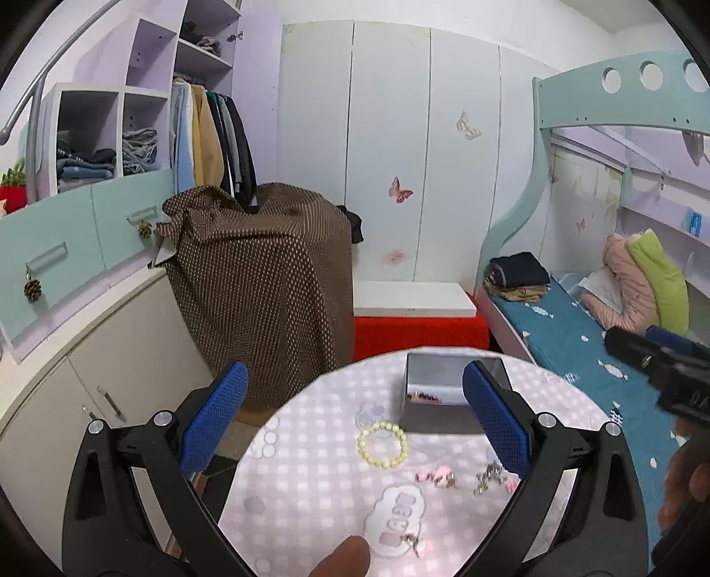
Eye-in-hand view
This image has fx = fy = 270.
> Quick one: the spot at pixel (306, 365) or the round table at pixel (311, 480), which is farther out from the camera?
The spot at pixel (306, 365).
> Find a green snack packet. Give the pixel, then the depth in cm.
I can't answer that: there isn't a green snack packet in the photo.
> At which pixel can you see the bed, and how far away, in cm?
(577, 337), 89.9 centimeters
